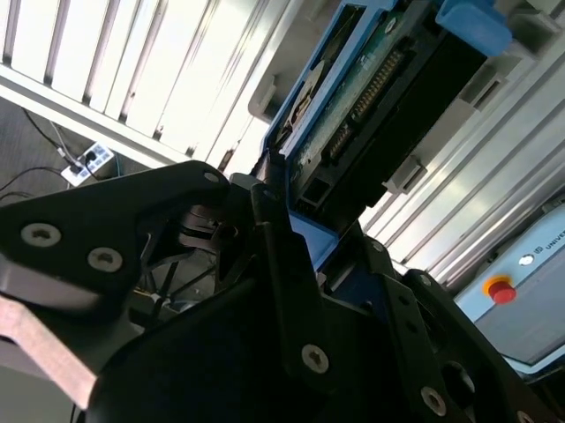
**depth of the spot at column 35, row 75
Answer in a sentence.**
Measured from the camera, the spot at column 35, row 75 is 35.8 cm away.

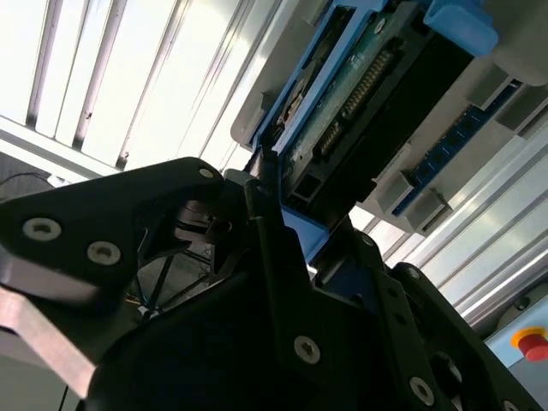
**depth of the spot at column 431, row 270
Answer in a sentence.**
Measured from the camera, the spot at column 431, row 270 is 37.2 cm away.

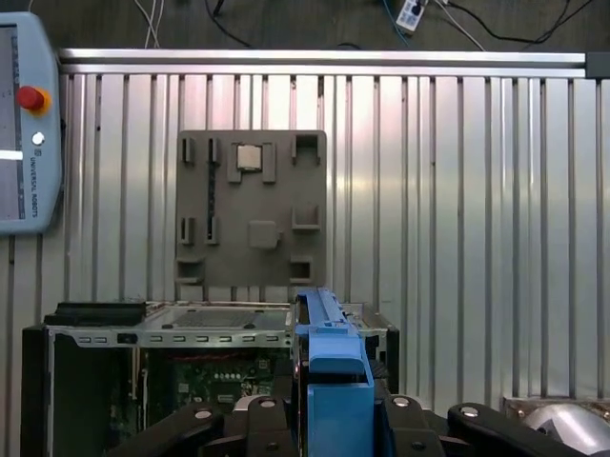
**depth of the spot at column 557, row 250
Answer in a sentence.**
Measured from the camera, the spot at column 557, row 250 is 53.3 cm away.

